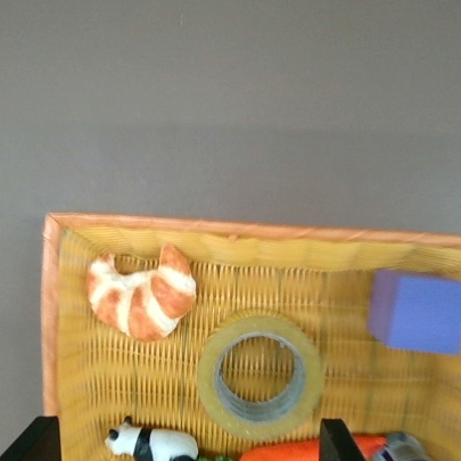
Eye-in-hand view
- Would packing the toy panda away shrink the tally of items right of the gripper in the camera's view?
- No
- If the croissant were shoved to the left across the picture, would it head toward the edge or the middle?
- The edge
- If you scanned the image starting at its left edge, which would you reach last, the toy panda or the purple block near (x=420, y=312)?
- The purple block
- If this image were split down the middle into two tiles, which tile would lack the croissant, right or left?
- Right
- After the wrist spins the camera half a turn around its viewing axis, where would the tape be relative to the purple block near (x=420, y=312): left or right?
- Right
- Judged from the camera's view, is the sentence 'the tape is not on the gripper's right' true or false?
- False
